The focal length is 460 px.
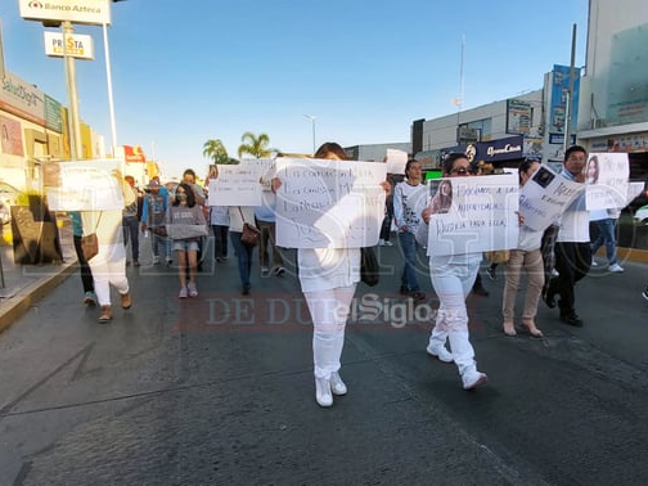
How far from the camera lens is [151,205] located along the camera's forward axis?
8.46m

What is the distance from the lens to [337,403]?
10.8ft

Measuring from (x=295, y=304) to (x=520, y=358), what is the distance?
3.06 meters

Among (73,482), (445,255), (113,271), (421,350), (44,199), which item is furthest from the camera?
(44,199)

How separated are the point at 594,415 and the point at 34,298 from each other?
21.6 ft

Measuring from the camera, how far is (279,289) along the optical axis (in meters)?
7.13

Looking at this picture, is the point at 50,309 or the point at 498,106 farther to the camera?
the point at 498,106

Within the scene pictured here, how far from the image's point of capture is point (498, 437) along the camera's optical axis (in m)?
2.77

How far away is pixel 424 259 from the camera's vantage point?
8307 mm

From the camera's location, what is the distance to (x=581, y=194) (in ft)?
15.7

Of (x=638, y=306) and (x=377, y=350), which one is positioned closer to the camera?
(x=377, y=350)

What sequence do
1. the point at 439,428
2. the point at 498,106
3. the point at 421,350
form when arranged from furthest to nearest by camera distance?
the point at 498,106 → the point at 421,350 → the point at 439,428

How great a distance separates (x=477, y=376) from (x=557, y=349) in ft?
4.67

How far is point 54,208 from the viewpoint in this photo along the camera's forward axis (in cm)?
541

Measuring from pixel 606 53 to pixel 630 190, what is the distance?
73.9 feet

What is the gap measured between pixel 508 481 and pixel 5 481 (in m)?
2.63

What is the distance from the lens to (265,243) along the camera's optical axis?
28.4ft

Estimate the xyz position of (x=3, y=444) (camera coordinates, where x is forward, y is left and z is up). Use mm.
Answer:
(2825, 1945, -1223)

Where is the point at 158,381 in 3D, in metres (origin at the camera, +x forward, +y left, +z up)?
(3.72, 1.32, -1.11)

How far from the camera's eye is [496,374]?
371 centimetres

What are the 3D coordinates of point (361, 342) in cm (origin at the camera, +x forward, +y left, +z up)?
(458, -38, -99)

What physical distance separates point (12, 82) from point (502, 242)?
26186mm

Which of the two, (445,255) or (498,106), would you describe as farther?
(498,106)
